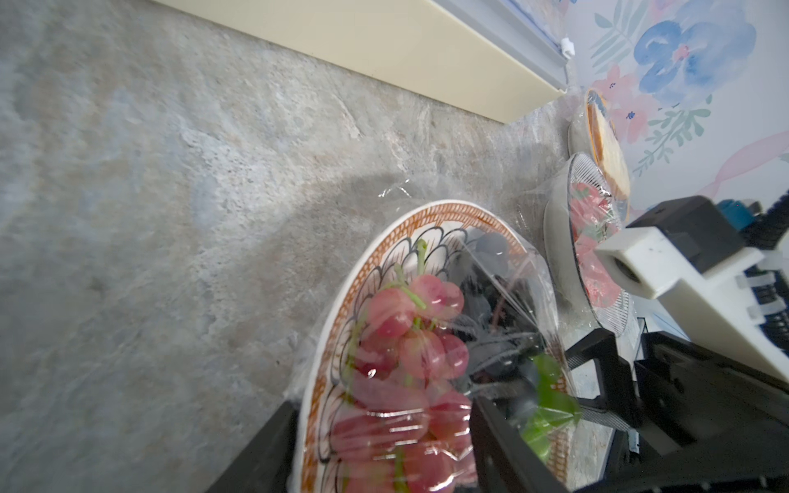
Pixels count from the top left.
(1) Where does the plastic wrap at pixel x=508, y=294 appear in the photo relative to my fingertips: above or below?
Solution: above
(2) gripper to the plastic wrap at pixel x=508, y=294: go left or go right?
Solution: right
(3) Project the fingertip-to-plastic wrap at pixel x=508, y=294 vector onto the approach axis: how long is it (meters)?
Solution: 0.070m
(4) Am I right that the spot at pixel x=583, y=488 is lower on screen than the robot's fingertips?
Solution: yes
